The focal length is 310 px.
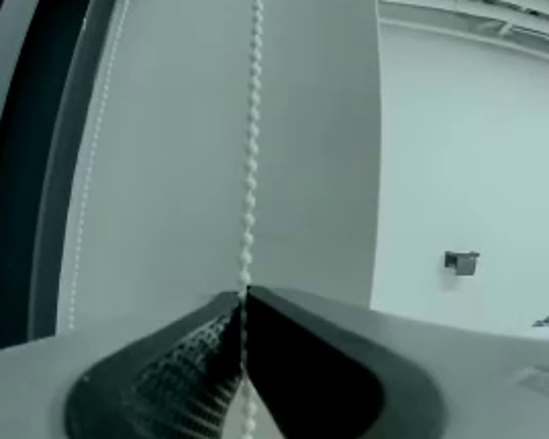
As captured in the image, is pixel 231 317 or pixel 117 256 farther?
pixel 117 256

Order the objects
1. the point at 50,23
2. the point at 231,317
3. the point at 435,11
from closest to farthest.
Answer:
the point at 231,317, the point at 50,23, the point at 435,11

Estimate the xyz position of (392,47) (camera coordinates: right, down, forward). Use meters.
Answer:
(0.780, -1.037, 1.702)

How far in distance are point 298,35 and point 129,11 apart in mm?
146

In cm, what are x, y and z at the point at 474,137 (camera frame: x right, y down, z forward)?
(127.4, -45.6, 176.2)

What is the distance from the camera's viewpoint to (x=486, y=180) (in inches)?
69.98

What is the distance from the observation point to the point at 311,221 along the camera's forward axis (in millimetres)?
209

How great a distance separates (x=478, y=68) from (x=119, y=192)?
233.2 cm

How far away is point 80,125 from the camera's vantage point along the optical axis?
194mm

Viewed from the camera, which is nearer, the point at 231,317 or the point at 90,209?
the point at 231,317

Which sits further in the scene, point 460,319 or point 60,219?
point 460,319

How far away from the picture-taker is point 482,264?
179.6 centimetres

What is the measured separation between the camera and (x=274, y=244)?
20.8cm

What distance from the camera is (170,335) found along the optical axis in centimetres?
8.2

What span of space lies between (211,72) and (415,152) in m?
1.807

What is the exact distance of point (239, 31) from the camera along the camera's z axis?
203mm

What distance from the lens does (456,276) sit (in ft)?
5.908

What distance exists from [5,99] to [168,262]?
163mm

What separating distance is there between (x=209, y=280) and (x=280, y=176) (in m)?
0.085

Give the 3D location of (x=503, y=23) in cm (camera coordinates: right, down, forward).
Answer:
(151.3, -113.7, 150.1)

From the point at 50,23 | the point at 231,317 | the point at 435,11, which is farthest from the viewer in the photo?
the point at 435,11

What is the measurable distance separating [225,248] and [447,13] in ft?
7.296

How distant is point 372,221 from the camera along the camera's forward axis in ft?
0.692
